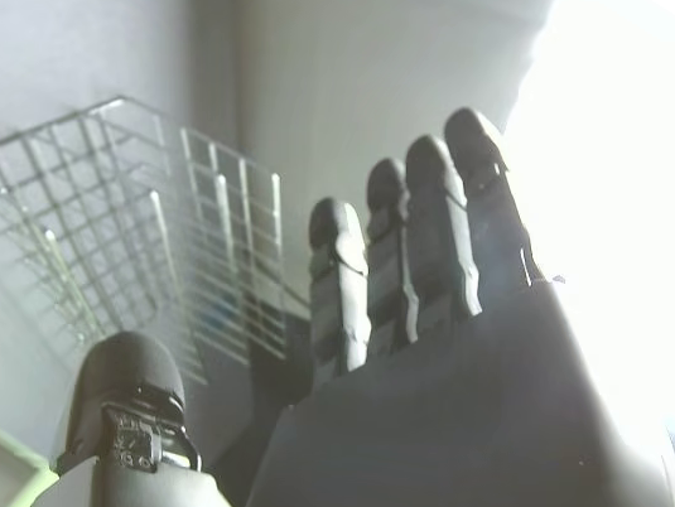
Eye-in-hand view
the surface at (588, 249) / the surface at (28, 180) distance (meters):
0.487
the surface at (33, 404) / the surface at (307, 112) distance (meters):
0.351
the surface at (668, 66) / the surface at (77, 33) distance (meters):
0.415
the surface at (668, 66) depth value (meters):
0.293
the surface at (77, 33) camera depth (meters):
0.278
